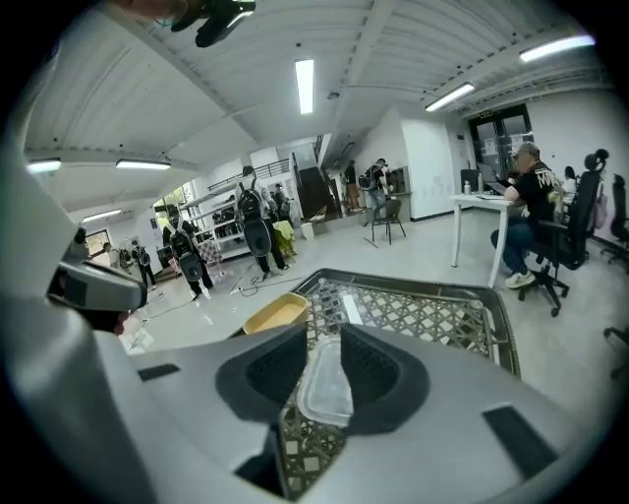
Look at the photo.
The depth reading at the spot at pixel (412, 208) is 3.10 m.
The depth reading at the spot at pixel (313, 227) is 3.95 m.
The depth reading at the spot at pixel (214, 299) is 1.90 m.
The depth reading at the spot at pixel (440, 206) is 3.01 m.
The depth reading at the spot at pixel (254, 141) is 2.85 m.
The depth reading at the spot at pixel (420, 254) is 1.77 m.
